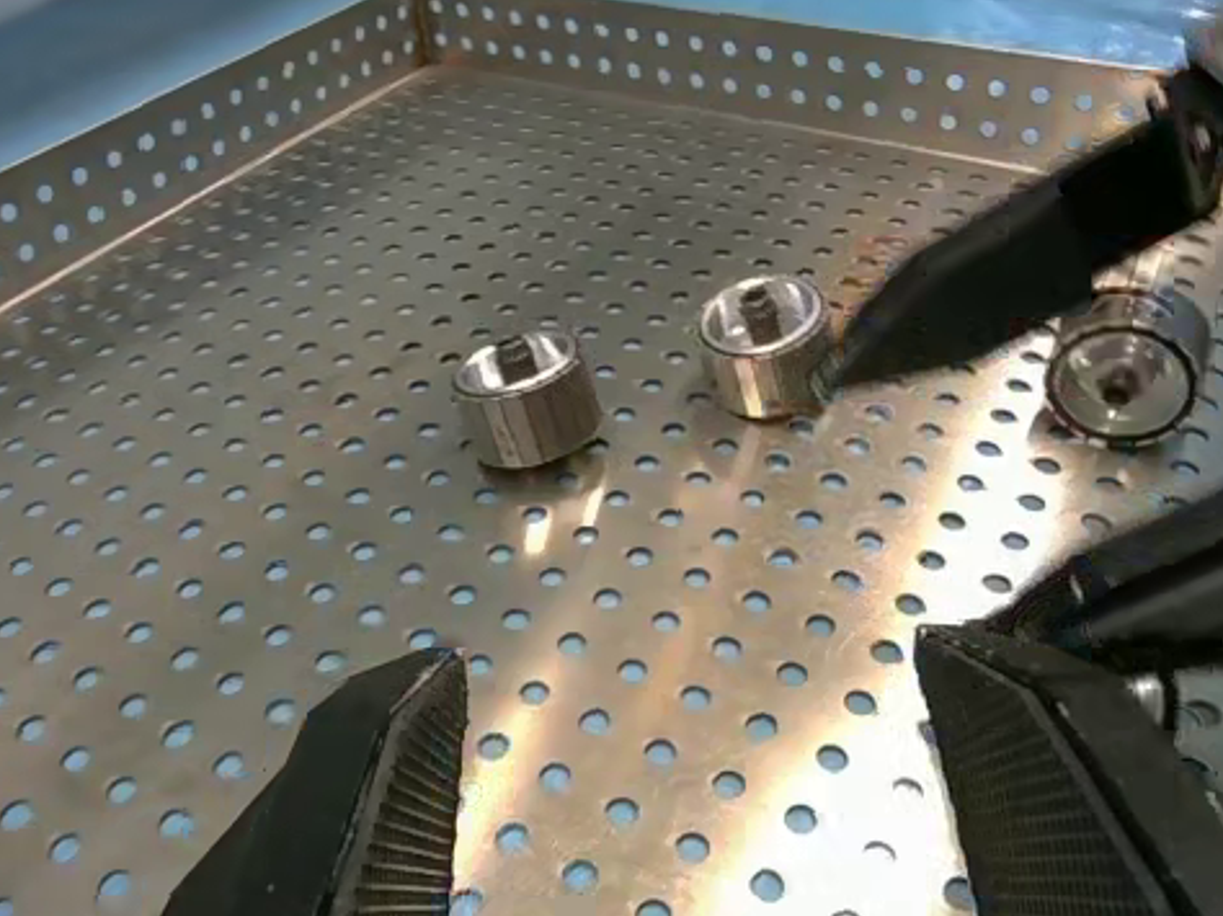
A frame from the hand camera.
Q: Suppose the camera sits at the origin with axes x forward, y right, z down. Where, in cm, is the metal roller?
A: (27.0, -1.8, -3.6)
